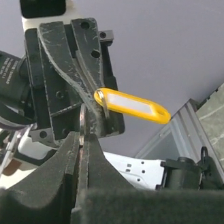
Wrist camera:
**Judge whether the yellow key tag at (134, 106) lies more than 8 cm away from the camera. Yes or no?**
Yes.

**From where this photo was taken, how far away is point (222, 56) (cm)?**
76.0

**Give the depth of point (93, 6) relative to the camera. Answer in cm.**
65.8

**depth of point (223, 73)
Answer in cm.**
79.1

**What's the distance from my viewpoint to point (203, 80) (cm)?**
80.4

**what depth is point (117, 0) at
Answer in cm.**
65.3

